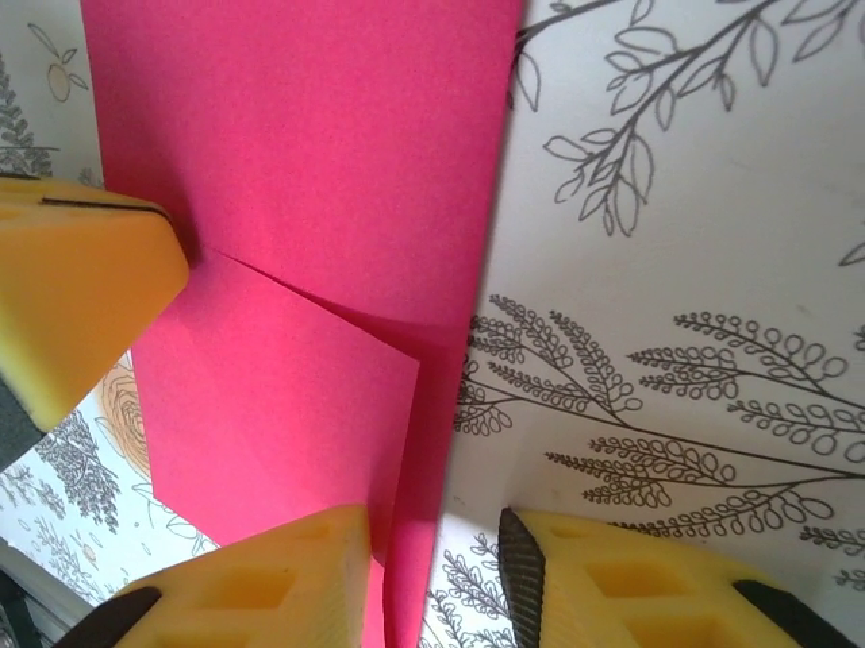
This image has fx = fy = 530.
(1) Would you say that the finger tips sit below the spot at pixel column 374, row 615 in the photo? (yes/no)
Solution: no
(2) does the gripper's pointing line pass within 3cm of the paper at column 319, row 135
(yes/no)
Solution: no
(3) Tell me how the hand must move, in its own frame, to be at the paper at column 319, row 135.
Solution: left by 2.0cm / up by 6.3cm / forward by 2.1cm
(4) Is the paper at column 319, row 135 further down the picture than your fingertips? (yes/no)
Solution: no
